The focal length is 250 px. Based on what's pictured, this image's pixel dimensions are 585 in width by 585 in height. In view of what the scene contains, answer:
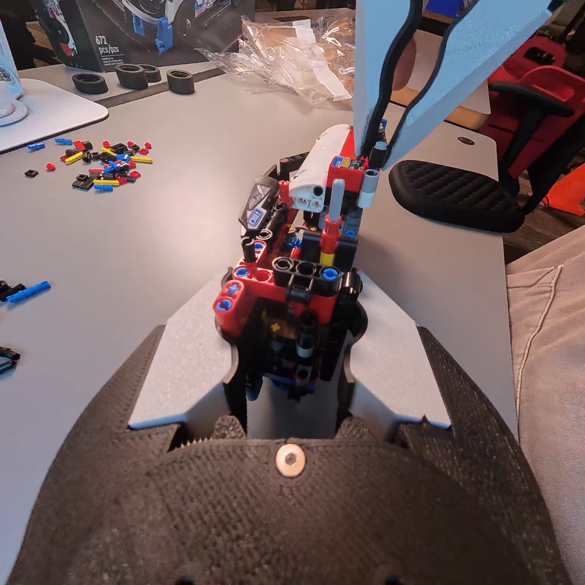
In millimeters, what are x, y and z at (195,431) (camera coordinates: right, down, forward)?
(-25, 36, 64)

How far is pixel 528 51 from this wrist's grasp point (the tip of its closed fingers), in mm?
1576

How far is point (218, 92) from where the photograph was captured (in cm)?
46.1

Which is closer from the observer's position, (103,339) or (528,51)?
(103,339)

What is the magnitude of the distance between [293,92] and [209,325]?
24.27 inches

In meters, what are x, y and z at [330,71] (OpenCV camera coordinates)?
(0.078, -0.461, 0.511)

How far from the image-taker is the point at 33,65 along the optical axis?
1.529m

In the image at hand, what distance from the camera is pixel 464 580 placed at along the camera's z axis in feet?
0.121

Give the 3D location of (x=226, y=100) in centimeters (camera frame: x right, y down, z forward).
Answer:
(-12.0, -35.0, 44.6)

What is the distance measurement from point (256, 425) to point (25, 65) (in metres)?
2.552

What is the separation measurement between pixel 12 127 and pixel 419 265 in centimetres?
50.0

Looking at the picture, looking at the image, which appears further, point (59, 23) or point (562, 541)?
point (59, 23)

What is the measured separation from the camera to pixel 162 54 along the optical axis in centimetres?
48.1

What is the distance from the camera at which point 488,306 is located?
0.821 ft

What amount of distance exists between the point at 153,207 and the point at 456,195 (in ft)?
1.232

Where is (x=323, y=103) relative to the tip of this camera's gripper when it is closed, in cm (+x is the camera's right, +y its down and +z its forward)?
(6.4, -38.1, 36.0)

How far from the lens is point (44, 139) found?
295 millimetres

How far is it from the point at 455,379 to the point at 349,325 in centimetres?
4.7

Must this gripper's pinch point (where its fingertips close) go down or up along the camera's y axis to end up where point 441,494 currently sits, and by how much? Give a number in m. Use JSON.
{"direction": "down", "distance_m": 0.052}

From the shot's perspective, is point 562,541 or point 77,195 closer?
point 562,541

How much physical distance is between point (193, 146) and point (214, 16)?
41.3cm

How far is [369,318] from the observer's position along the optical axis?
94 mm

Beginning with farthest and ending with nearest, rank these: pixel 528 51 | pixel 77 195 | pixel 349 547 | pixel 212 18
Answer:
1. pixel 528 51
2. pixel 212 18
3. pixel 77 195
4. pixel 349 547

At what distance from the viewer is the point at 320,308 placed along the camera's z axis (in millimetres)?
90

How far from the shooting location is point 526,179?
2.020m

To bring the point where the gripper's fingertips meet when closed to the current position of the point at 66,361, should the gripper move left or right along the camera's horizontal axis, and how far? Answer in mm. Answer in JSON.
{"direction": "left", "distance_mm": 148}

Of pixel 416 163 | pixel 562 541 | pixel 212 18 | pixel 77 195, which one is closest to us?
pixel 562 541
